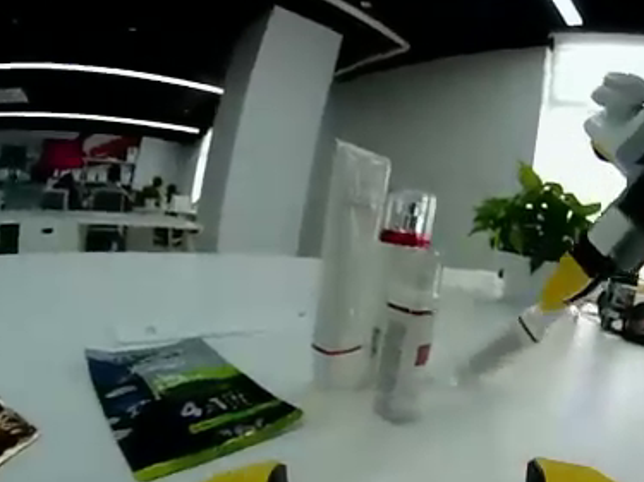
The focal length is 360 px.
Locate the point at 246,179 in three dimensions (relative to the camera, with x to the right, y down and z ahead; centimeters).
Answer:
(-53.8, -43.8, 250.7)

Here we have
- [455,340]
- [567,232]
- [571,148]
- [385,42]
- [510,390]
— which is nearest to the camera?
[510,390]

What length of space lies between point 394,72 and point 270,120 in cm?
124.7

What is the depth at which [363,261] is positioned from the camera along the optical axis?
0.890ft

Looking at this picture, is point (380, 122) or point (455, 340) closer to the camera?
point (455, 340)

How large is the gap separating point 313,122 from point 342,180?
2.670 meters

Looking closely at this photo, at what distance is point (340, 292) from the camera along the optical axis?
263 millimetres

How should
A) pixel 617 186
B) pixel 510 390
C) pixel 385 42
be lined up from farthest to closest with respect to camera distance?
1. pixel 385 42
2. pixel 617 186
3. pixel 510 390

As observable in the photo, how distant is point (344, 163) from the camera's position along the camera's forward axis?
0.841 ft

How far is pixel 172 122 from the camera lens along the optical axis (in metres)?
4.442

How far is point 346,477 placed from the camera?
165 millimetres

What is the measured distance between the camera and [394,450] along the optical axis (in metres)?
0.194

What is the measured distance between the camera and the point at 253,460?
6.73 inches

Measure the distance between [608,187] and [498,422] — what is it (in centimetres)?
219.6

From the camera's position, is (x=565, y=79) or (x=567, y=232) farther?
(x=565, y=79)

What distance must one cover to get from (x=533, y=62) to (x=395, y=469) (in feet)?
9.200

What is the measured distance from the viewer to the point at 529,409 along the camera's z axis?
10.09 inches

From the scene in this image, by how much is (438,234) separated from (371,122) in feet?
4.035

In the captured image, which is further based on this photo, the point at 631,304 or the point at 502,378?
the point at 631,304

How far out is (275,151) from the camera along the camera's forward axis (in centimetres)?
261.8

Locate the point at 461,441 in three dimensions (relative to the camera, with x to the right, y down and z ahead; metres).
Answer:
(0.090, 0.135, 0.204)

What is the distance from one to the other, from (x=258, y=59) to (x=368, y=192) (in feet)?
8.537

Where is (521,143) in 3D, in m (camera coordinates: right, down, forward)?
(1.283, -0.705, 2.117)
